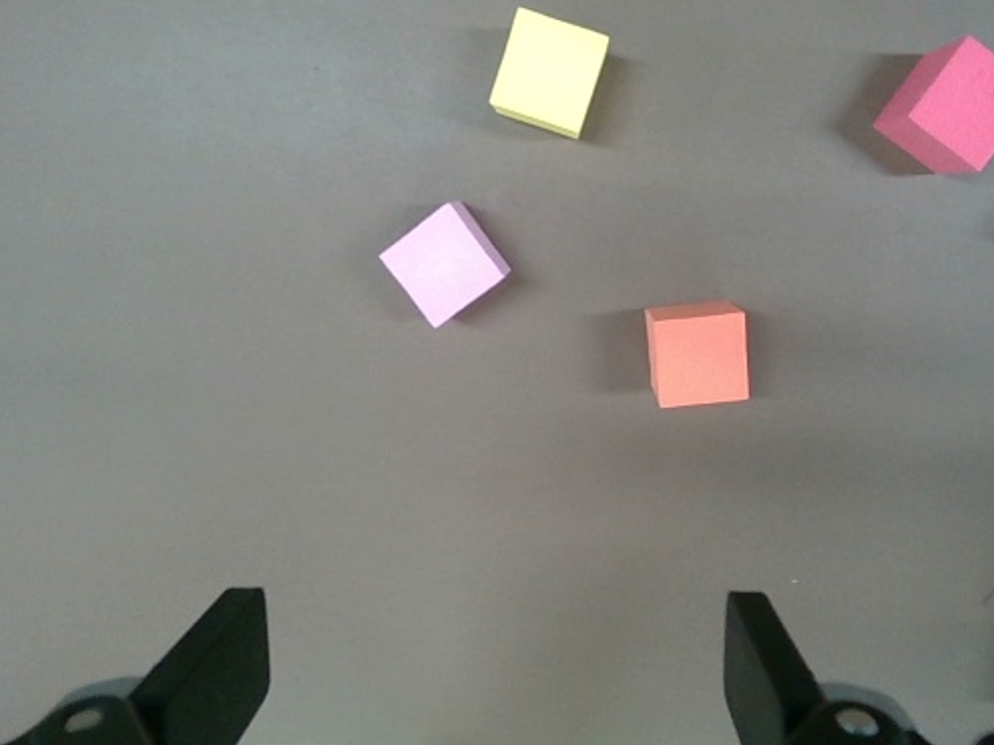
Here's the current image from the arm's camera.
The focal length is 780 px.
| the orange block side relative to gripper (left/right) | Right |
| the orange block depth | 51.8 cm |
